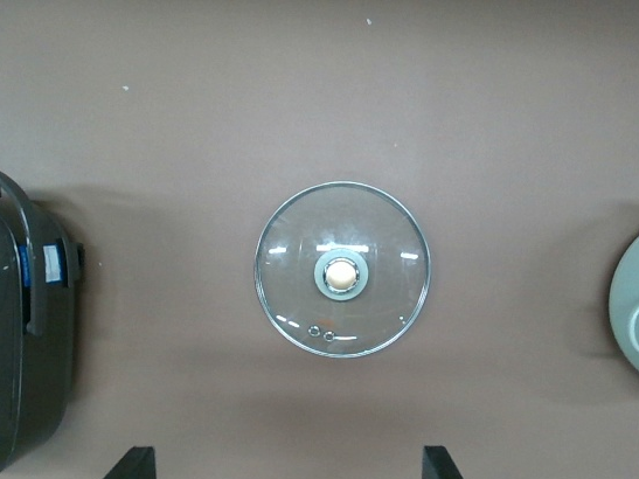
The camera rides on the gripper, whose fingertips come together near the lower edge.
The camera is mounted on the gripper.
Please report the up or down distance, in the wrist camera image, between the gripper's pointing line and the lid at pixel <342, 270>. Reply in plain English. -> That's 4.5 cm up, gripper frame.
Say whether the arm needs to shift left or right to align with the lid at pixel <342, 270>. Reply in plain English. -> Right.
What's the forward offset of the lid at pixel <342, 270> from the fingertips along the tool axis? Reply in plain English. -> Still 42.2 cm.
